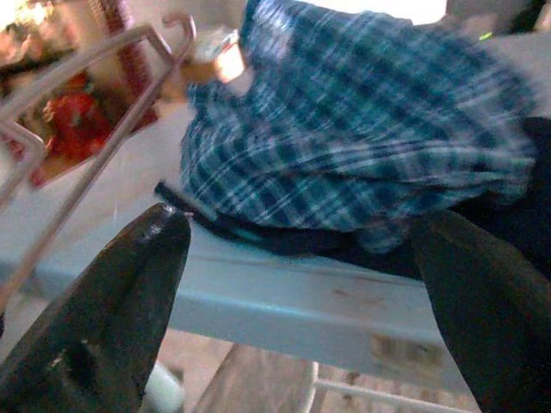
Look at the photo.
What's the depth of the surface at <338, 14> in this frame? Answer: The depth is 8.6 in.
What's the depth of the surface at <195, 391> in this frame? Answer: The depth is 38.2 in.
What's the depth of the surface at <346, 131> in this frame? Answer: The depth is 8.2 in.
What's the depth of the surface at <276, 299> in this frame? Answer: The depth is 8.3 in.
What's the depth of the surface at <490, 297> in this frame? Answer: The depth is 2.7 in.
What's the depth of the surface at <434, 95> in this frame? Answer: The depth is 7.4 in.
